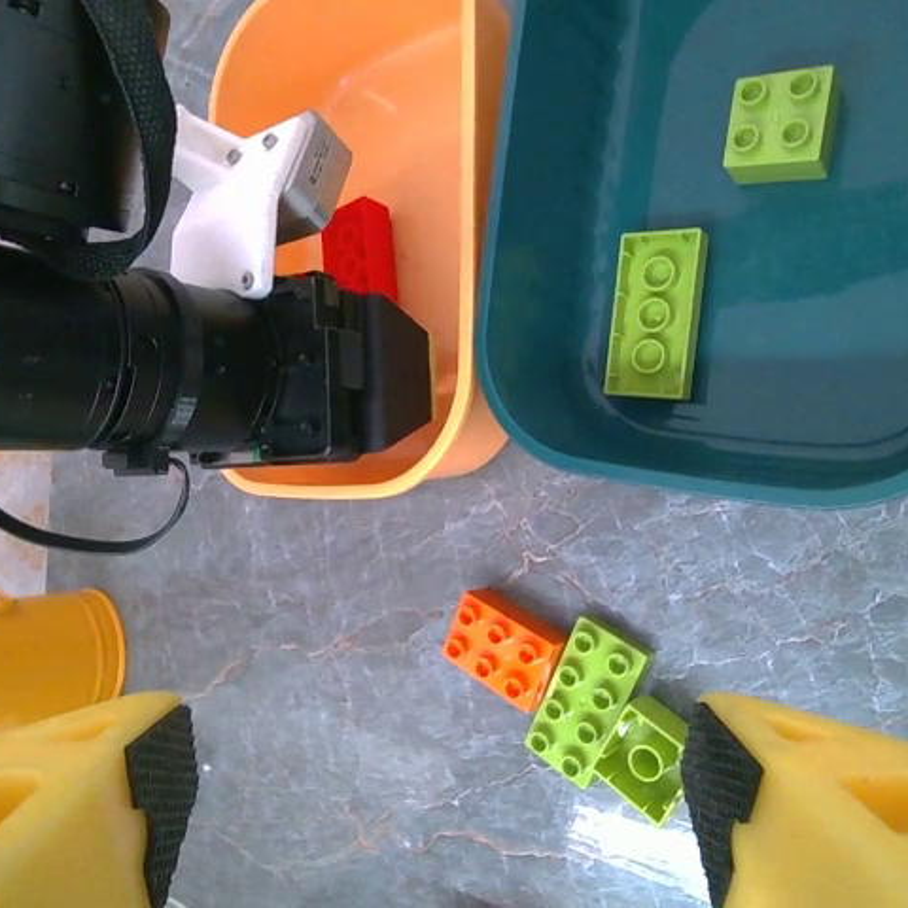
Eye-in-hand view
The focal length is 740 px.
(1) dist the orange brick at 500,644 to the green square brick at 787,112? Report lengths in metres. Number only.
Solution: 0.225
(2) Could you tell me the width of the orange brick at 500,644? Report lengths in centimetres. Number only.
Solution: 4.8
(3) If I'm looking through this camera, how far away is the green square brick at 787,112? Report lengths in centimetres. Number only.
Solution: 25.0
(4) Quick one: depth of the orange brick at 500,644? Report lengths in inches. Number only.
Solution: 12.2
